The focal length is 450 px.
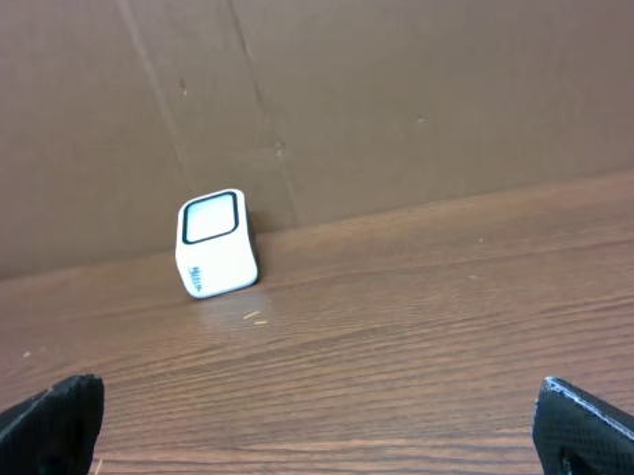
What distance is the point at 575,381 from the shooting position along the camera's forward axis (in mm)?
305

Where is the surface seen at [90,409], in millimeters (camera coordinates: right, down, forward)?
(-47, 35, 92)

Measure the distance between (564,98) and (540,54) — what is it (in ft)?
0.204

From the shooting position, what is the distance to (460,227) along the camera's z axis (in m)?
0.543

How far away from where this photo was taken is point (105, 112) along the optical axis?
640 millimetres

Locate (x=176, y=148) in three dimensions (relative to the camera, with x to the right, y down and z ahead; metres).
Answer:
(-0.204, -0.130, 0.649)

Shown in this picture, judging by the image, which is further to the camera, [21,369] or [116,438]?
[21,369]

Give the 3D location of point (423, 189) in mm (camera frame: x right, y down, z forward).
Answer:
(147, -66, 620)

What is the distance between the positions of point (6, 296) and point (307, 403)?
2.069ft

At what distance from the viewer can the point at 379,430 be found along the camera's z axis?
31.1cm

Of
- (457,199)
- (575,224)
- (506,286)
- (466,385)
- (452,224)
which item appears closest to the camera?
(466,385)

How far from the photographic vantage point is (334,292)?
0.485 meters

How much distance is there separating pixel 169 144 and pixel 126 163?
0.082m

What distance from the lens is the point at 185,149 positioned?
64.7 centimetres

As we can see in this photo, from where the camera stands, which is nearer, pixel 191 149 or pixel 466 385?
pixel 466 385

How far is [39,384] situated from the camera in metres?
0.470

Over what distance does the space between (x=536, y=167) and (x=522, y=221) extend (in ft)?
0.366

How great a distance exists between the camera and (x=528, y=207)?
0.541m

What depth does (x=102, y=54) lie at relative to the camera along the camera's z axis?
60.2cm

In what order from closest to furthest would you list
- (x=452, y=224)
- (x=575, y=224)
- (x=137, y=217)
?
1. (x=575, y=224)
2. (x=452, y=224)
3. (x=137, y=217)

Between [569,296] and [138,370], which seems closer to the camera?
[569,296]

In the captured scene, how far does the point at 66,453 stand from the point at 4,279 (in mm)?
918

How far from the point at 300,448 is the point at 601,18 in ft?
1.788
